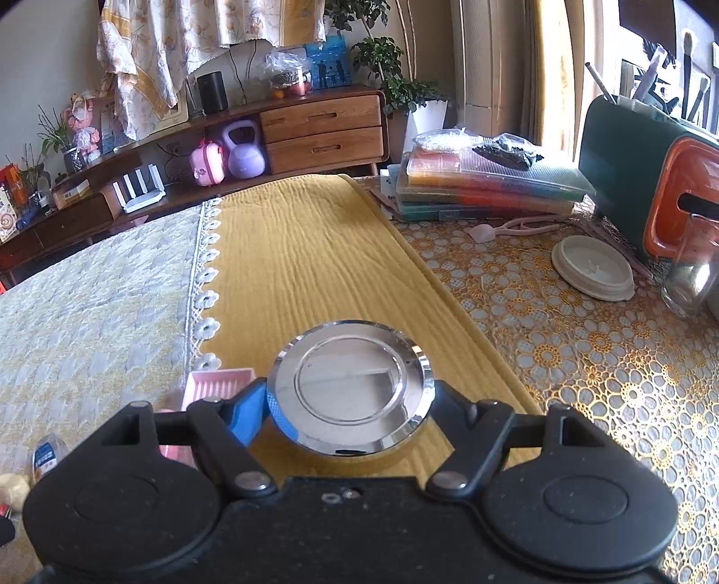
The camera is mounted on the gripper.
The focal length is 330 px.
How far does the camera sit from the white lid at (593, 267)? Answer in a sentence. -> The picture puts the white lid at (593, 267) at a depth of 22.8 centimetres.
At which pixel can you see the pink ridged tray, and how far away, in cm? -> (216, 382), 18.2 centimetres
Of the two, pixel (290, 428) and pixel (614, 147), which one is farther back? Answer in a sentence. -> In this photo, of pixel (290, 428) and pixel (614, 147), the more distant one is pixel (614, 147).
